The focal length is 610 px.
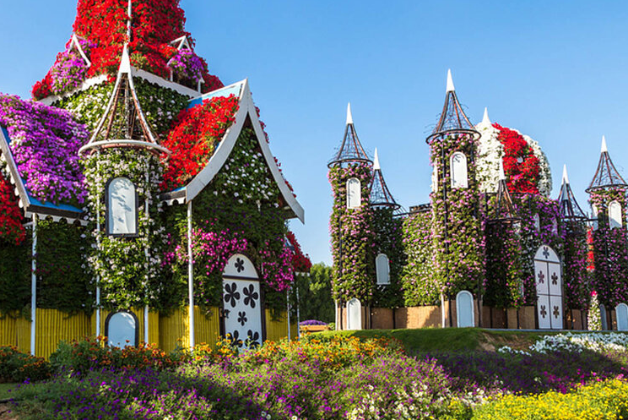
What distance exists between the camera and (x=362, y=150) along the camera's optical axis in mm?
35522

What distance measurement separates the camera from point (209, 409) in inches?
325

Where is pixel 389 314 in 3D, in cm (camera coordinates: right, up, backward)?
(418, -589, -3434)

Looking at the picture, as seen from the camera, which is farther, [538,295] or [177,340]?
[538,295]

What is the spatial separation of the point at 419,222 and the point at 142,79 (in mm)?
18413

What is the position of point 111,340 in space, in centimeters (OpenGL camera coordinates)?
(-581, -375, -1674)

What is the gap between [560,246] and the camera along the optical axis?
3684 cm

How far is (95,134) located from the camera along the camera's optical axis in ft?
58.0

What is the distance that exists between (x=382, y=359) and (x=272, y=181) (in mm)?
8646

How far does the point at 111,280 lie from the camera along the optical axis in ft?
55.2

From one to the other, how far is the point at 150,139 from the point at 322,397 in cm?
1037

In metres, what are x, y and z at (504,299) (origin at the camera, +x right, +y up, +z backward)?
(9.59, -4.60, -31.86)

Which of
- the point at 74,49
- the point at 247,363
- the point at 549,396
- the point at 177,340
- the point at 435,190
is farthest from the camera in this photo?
the point at 435,190

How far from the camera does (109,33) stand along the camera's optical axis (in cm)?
2174

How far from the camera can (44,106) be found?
19.0 metres

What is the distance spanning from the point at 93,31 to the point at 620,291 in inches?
1345

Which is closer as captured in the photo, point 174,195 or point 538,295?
point 174,195

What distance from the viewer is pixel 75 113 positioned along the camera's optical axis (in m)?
20.6

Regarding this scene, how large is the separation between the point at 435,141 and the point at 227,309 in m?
17.3

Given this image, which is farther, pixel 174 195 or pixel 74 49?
pixel 74 49

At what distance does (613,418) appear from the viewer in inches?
582

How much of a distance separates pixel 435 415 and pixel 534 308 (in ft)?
80.0

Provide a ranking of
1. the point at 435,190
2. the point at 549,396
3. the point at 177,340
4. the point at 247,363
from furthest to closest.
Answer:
the point at 435,190 > the point at 177,340 > the point at 549,396 > the point at 247,363
